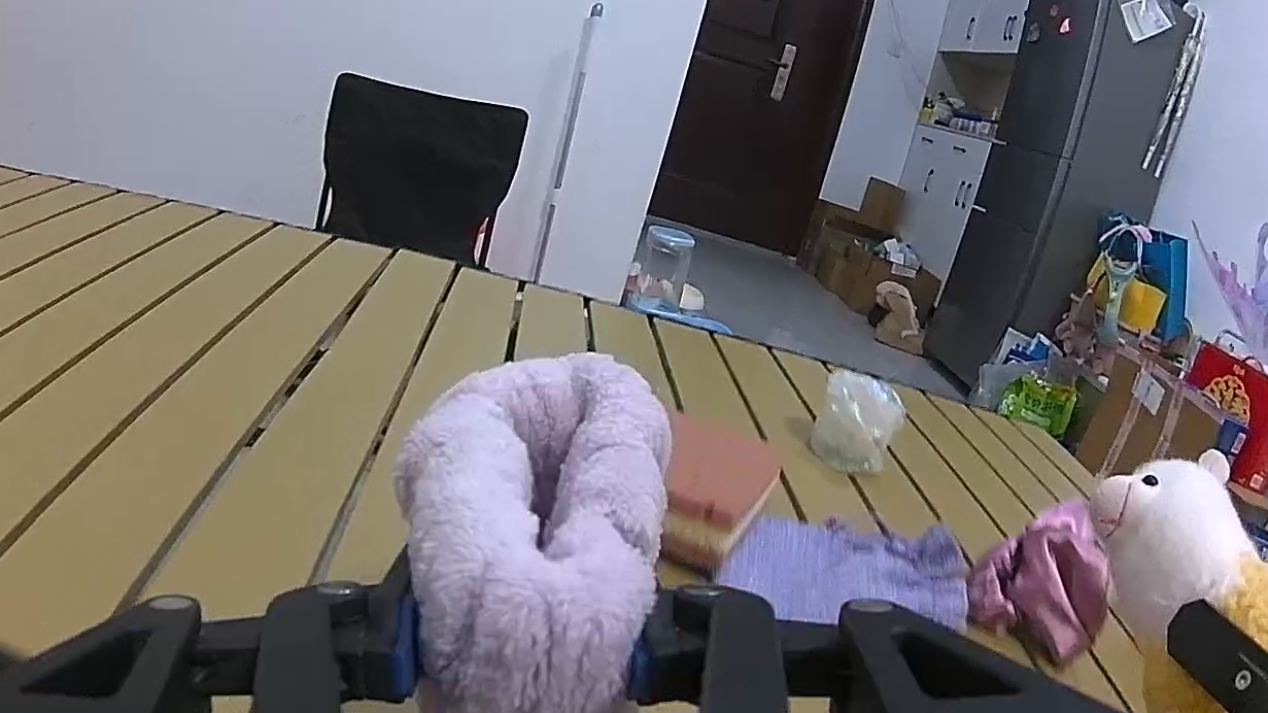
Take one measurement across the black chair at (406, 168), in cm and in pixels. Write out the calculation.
Actual span ≈ 35.0 cm
Opposite edges: (323, 151), (508, 190)
Span in pixels = √((508 - 323)² + (190 - 151)²) = 189 px
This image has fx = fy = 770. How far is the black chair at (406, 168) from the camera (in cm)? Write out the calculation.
Depth = focal length × actual span / span in pixels = 770 × 35.0 / 189 = 142.6 cm
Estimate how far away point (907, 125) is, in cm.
380.4
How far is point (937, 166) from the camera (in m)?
3.518
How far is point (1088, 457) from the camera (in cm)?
173.6
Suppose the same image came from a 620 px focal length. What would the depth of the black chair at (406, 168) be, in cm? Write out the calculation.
Depth = focal length × actual span / span in pixels = 620 × 35.0 / 189 = 114.8 cm
